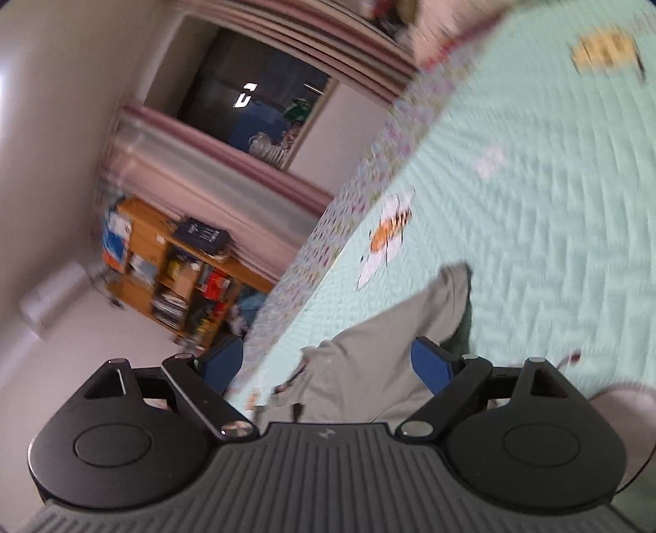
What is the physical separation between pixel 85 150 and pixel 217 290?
1.718 m

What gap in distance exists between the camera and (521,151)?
0.689 feet

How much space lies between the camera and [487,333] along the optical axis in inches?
7.40

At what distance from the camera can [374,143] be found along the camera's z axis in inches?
40.66

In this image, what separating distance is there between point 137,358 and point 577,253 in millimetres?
2806

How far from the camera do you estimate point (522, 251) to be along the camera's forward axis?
185 mm

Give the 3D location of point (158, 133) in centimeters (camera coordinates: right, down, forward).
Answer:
(-137.1, -107.1, 203.8)

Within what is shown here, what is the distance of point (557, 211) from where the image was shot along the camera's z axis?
16.4 centimetres

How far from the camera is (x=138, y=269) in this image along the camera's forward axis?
2.278 m

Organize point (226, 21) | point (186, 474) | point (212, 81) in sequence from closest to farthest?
point (186, 474) < point (226, 21) < point (212, 81)

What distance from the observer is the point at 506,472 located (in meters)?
0.039

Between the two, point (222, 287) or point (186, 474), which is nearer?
point (186, 474)

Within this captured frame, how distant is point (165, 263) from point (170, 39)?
1.927 metres

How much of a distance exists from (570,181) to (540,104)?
80 mm

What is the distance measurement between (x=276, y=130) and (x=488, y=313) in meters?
2.701

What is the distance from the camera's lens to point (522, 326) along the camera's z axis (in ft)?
0.528

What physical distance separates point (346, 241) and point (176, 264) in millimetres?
2163

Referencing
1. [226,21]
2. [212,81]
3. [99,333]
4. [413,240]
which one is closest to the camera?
[413,240]

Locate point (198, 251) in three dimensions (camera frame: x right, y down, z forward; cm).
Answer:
(-97.9, -10.9, 217.8)

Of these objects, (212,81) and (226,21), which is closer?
(226,21)

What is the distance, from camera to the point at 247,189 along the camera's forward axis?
7.263ft

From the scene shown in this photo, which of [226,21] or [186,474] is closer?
[186,474]

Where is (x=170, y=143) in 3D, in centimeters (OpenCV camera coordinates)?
(-125.5, -97.5, 207.7)
